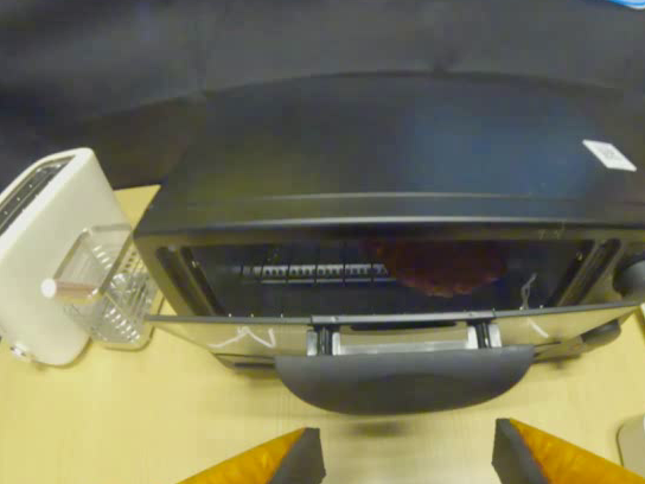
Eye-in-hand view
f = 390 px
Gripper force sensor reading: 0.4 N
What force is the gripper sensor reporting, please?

The gripper force sensor is reporting 0.4 N.

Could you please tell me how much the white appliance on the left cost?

Sorry, the photo can't tell me that.

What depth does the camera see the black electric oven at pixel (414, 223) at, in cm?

The camera is 18.3cm from the black electric oven at pixel (414, 223).

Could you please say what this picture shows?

A robot gripper's orange-and-black fingers are in front of a black toaster oven on a light wooden surface, with a white toaster and a wire basket to the left.

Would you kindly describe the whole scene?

A black countertop oven with its door partly open sits on a pale wooden surface, and something reddish-brown is visible inside it. To its left are a white toaster and a small wire basket with a handle, and dark material covers the background. Two orange-and-black gripper fingers reach in from the bottom edge.

